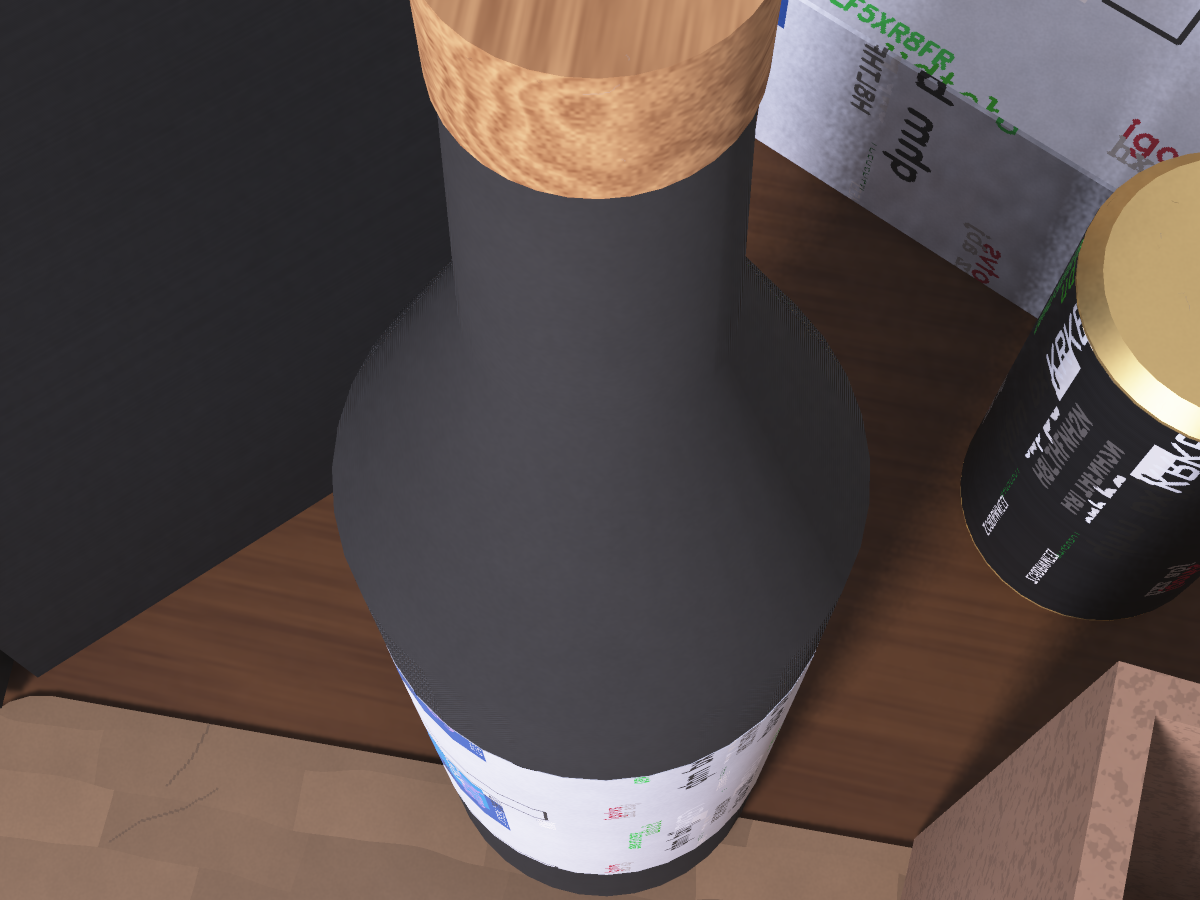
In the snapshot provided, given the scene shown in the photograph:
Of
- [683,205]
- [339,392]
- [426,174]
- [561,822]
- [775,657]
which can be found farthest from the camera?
[339,392]

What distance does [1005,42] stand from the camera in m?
0.398

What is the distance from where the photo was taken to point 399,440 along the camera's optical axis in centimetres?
20.3

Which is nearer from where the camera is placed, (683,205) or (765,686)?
(683,205)

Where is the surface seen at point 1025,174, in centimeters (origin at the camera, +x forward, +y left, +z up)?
(40.0, -10.4, 6.7)

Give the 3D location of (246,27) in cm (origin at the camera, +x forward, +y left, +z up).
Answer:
(26.0, 5.6, 6.7)

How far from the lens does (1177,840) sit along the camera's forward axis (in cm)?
29.5

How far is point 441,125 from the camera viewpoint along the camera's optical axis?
14.3 centimetres

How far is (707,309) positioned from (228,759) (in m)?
0.275

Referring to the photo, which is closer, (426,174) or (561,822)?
(561,822)

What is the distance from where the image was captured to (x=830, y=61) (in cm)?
41.6

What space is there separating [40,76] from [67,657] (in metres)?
0.207

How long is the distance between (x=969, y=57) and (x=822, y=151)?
6.3 cm

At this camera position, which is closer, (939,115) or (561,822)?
(561,822)

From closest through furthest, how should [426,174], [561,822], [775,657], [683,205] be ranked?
[683,205] < [775,657] < [561,822] < [426,174]

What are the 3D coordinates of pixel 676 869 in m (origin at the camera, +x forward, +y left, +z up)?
(0.375, -0.018, -0.096)

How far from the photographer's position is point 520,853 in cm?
35.5

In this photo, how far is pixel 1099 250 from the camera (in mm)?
319

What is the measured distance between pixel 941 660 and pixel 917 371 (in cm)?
8.0

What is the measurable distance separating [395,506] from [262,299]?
0.134 m

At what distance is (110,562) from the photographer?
38.3 centimetres

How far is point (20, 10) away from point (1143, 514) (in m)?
0.239

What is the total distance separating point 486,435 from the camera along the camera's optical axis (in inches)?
7.27
